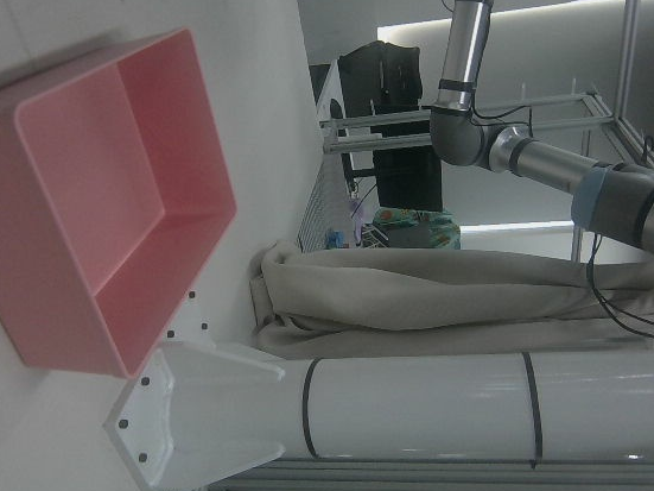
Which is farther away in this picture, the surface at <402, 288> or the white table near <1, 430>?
surface at <402, 288>
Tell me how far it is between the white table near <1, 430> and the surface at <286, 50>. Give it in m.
1.279
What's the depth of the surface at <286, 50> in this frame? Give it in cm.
151.9
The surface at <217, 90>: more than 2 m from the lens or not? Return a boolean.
false
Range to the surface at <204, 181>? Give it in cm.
69.8
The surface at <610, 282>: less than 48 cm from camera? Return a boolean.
false
